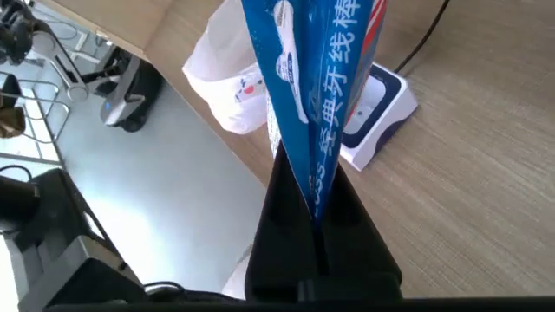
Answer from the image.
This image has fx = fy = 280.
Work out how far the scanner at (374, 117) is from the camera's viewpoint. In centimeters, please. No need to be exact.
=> 30cm
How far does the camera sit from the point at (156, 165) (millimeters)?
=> 1816mm
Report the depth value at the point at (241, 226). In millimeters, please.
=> 1380mm
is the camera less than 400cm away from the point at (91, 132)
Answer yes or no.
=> yes
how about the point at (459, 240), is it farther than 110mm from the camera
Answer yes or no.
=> yes
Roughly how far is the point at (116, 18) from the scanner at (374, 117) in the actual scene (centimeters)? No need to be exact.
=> 63cm
